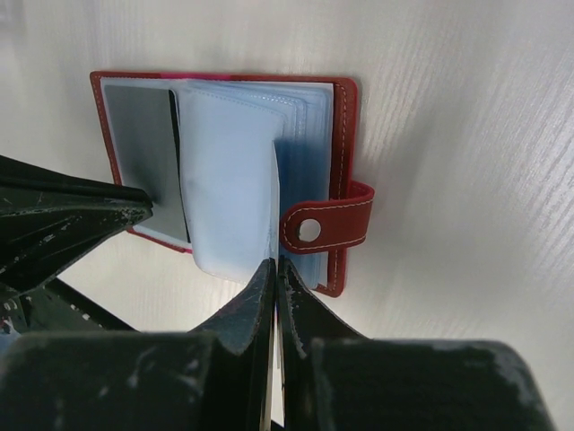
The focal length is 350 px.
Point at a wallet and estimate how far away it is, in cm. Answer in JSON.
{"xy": [239, 159], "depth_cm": 16.4}
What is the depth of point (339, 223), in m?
0.134
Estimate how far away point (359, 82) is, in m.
0.136
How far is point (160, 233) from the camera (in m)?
0.213
